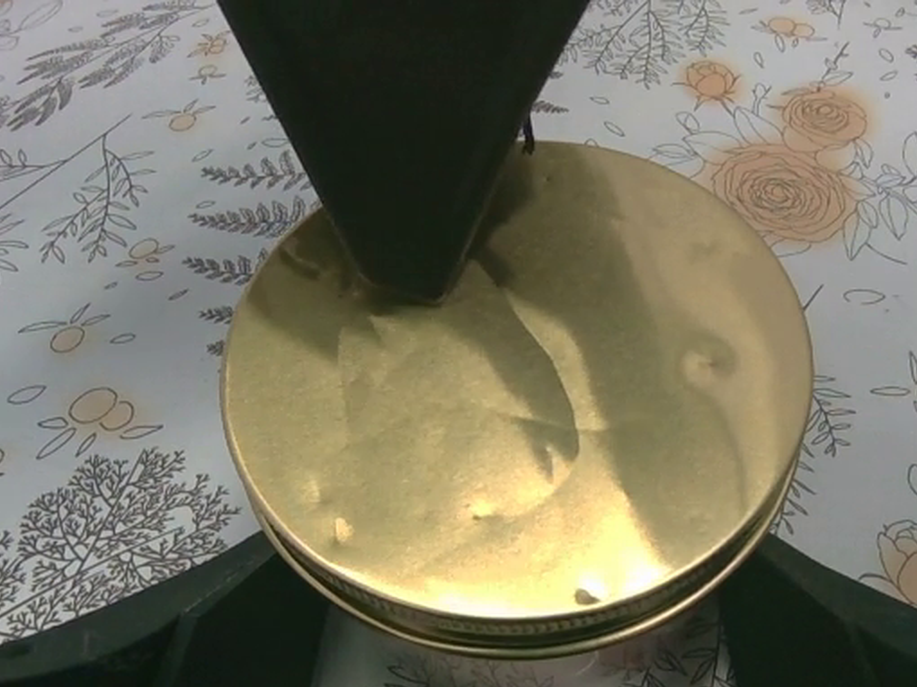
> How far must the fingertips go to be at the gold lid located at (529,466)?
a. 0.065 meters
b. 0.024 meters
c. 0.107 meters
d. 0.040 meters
a
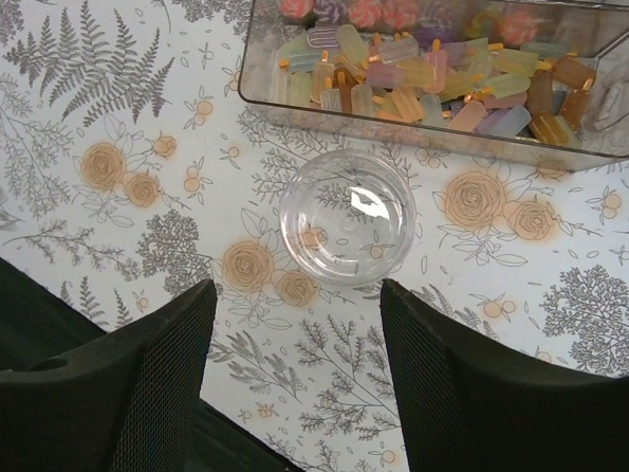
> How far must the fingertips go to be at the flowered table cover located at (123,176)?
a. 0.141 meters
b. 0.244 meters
b
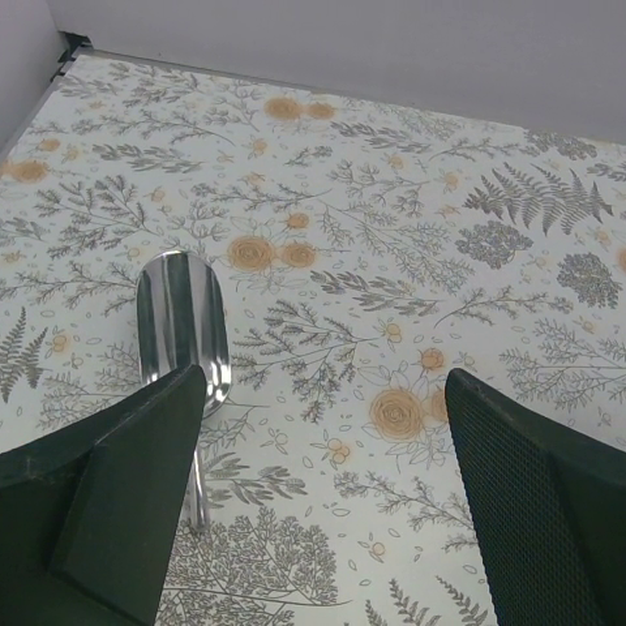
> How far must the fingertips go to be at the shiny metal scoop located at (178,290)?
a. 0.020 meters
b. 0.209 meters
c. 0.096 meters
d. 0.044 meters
b
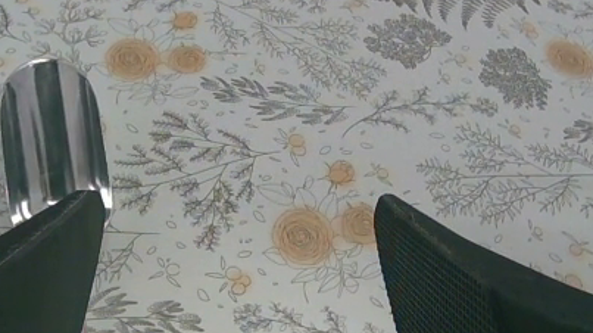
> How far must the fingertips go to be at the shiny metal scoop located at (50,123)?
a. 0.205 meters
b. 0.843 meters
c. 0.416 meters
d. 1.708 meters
a
